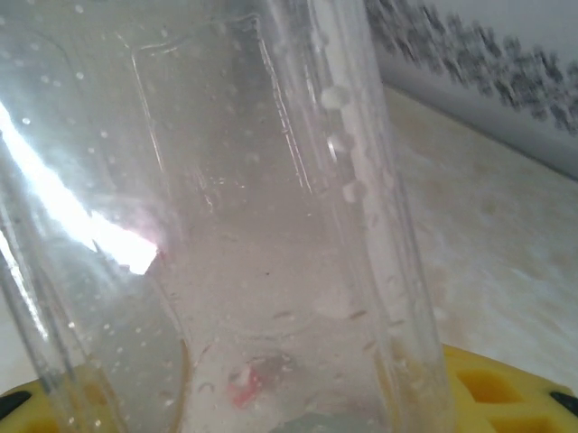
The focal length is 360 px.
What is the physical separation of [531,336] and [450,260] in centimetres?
9.6

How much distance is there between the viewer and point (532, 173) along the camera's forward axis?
0.389 m

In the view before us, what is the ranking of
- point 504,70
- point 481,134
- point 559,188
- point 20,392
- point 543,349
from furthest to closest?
point 481,134, point 559,188, point 504,70, point 543,349, point 20,392

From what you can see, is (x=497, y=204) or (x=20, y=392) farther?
(x=497, y=204)

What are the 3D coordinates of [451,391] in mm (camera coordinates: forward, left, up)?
(64, -29, -31)

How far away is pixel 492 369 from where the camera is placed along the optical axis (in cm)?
7.1

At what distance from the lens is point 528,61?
337mm

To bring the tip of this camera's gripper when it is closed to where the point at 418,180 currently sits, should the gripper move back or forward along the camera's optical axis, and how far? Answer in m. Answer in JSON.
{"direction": "forward", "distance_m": 0.301}

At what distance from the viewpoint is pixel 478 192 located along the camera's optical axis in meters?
0.384

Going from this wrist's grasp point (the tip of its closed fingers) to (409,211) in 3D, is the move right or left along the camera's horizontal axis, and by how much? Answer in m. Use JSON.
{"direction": "right", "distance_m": 0.127}

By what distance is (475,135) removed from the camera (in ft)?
1.354

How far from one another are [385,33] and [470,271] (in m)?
0.282

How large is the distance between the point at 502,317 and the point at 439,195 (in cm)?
13.7

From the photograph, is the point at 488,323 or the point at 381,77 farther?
the point at 381,77

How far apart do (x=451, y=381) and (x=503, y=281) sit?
1.081 feet

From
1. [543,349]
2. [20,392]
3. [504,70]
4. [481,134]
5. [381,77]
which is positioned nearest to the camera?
[20,392]

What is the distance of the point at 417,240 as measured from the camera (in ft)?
1.207

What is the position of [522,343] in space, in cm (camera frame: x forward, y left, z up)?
(32.3, -21.4, -11.3)

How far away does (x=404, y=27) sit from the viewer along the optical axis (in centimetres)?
38.9

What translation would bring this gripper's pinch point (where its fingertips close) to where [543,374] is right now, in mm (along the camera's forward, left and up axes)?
(219, -225, -102)

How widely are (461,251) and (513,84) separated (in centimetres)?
18.0

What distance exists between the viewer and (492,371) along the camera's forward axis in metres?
0.071

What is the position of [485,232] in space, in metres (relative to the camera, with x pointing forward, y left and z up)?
(0.367, -0.204, -0.012)

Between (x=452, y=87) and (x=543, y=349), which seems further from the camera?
(x=452, y=87)

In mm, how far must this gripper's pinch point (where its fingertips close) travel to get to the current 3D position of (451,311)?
294

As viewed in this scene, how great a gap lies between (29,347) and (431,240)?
422 millimetres

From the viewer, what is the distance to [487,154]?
402 mm
